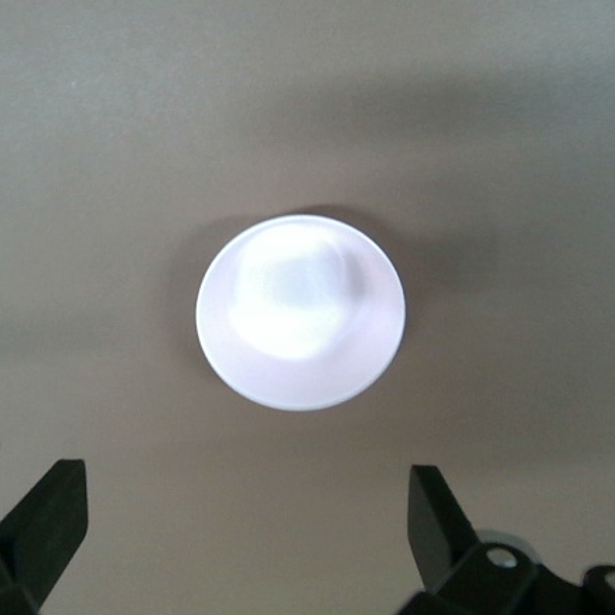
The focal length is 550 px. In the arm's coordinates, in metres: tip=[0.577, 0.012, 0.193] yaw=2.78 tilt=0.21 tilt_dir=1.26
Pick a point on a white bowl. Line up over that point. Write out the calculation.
White bowl: pixel (301, 297)
Going straight down, the gripper lands at: (262, 301)
Gap right in the image ≈ 0.025 m
Gap up in the image ≈ 0.002 m
Image right, in the arm's axes = (cos(yaw), sin(yaw)) = (cos(2.78), sin(2.78)) = (-0.935, 0.354)
Image up, in the arm's axes = (-sin(yaw), cos(yaw)) = (-0.354, -0.935)
Move = gap right * image right + gap up * image up = 0.025 * (-0.935, 0.354) + 0.002 * (-0.354, -0.935) = (-0.024, 0.007) m
New position = tip + move = (0.577, 0.012) + (-0.024, 0.007) = (0.553, 0.019) m
Distance to move = sqrt((-0.024)^2 + 0.007^2) = 0.025 m
Lined up before moving (within 0.02 m)? 0.025 >= 0.02, so no
